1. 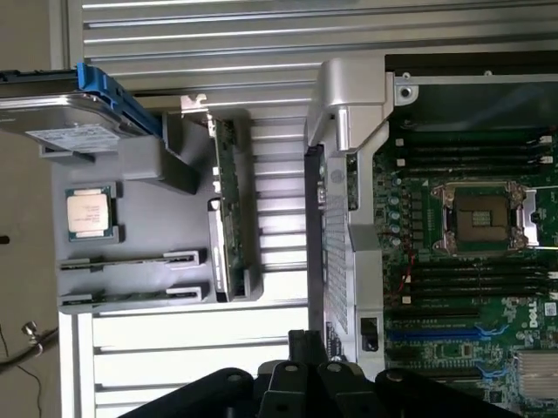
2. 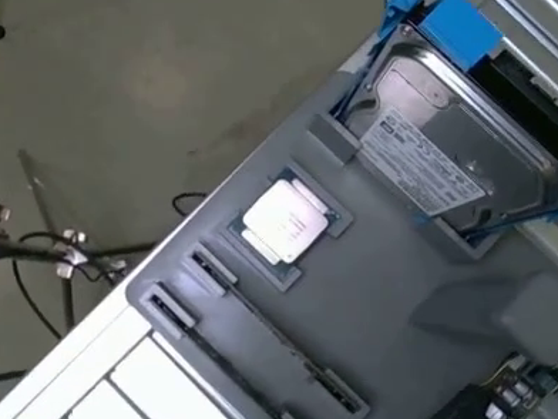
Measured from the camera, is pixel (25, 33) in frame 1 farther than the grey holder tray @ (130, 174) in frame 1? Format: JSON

{"value": true}

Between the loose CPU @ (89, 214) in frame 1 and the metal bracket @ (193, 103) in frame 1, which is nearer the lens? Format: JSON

{"value": "metal bracket"}

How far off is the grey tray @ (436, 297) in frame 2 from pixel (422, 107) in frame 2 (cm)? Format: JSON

{"value_cm": 14.0}

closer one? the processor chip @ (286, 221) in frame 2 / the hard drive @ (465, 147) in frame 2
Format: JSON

{"value": "hard drive"}

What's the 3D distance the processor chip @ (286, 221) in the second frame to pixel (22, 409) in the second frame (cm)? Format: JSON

{"value_cm": 21.2}

